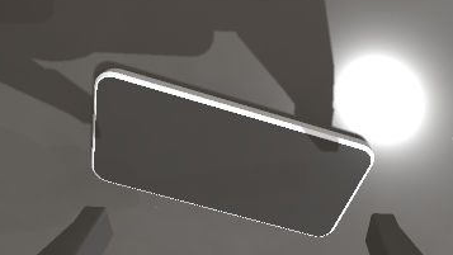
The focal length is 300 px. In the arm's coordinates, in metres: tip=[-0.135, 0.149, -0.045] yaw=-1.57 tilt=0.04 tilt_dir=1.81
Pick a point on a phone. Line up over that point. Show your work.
Phone: at (223, 154)
Going straight down, the gripper lands at: (248, 161)
Error right in the picture: about -0.013 m
Error up in the picture: about 0.004 m
Picture right, in the arm's axes = (cos(yaw), sin(yaw)) = (cos(-1.57), sin(-1.57)) = (0.001, -1.000)
Picture up, in the arm's axes = (-sin(yaw), cos(yaw)) = (1.000, 0.001)
Move = error right * picture right + error up * picture up = -0.013 * (0.001, -1.000) + 0.004 * (1.000, 0.001) = (0.004, 0.013) m
New position = tip + move = (-0.135, 0.149) + (0.004, 0.013) = (-0.131, 0.162) m
Length of the move = sqrt(0.004^2 + 0.013^2) = 0.014 m
Lined up to begin with (within 0.02 m)? 0.014 < 0.02, so yes
